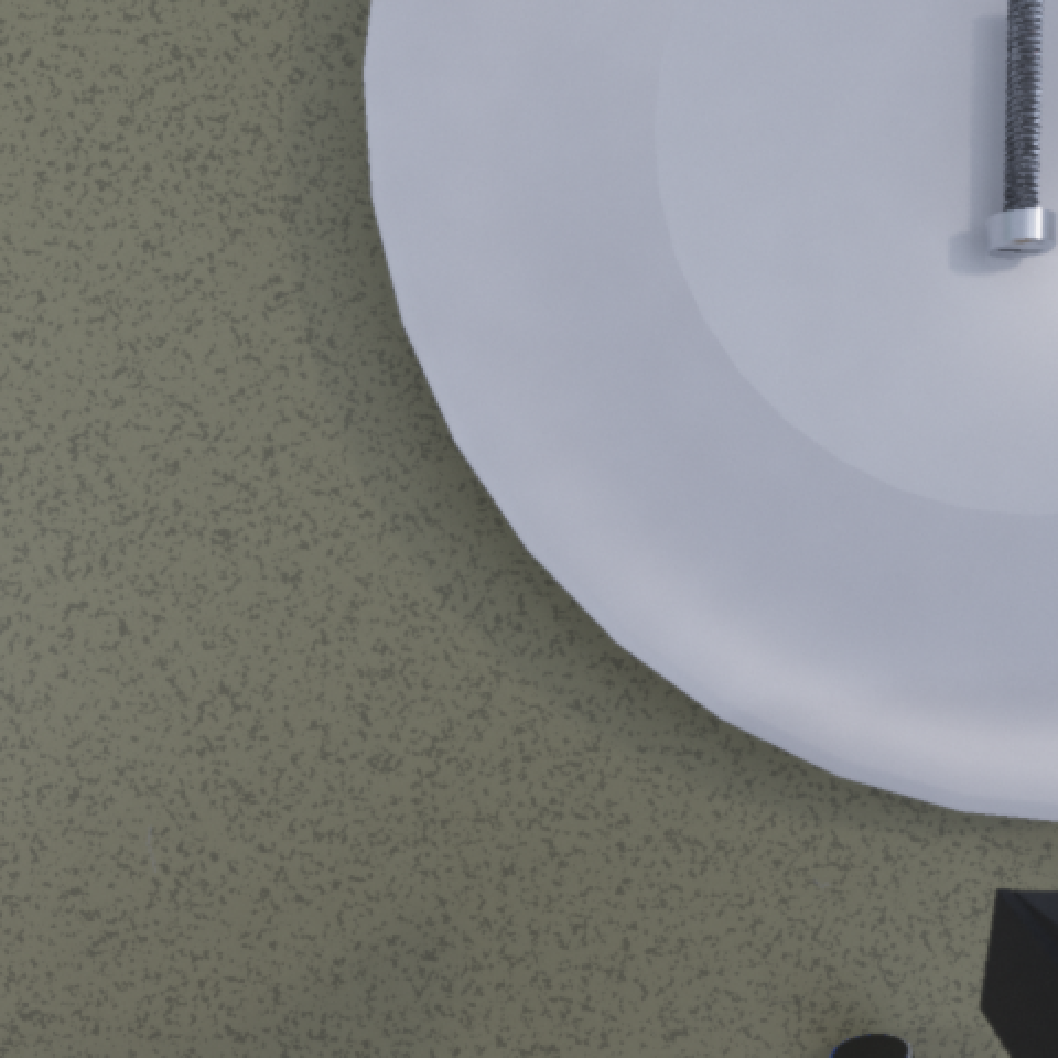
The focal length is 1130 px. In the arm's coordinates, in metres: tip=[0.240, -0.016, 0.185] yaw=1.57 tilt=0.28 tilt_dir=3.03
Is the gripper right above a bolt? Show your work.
Bolt: pixel (1021, 142)
Going straight down, the gripper lands at: (466, 779)
Error right in the image ≈ 0.097 m
Error up in the image ≈ 0.114 m
Image right, in the arm's axes = (cos(yaw), sin(yaw)) = (cos(1.57), sin(1.57)) = (0.001, 1.000)
Image up, in the arm's axes = (-sin(yaw), cos(yaw)) = (-1.000, 0.001)
Move = error right · image right + error up · image up = 0.097 · (0.001, 1.000) + 0.114 · (-1.000, 0.001) = (-0.114, 0.097) m
Target = tip + move = (0.240, -0.016) + (-0.114, 0.097) = (0.126, 0.081) m
Length of the move = √((-0.114)² + 0.097²) = 0.150 m
Lined up (within 0.02 m)? 0.150 ≥ 0.02, so no
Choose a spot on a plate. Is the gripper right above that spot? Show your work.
Plate: pixel (818, 362)
Going straight down, the gripper lands at: (466, 779)
Error right in the image ≈ 0.064 m
Error up in the image ≈ 0.076 m
Image right, in the arm's axes = (cos(yaw), sin(yaw)) = (cos(1.57), sin(1.57)) = (0.001, 1.000)
Image up, in the arm's axes = (-sin(yaw), cos(yaw)) = (-1.000, 0.001)
Move = error right · image right + error up · image up = 0.064 · (0.001, 1.000) + 0.076 · (-1.000, 0.001) = (-0.076, 0.064) m
Target = tip + move = (0.240, -0.016) + (-0.076, 0.064) = (0.164, 0.048) m
Length of the move = √((-0.076)² + 0.064²) = 0.099 m
Lined up (within 0.02 m)? 0.099 ≥ 0.02, so no
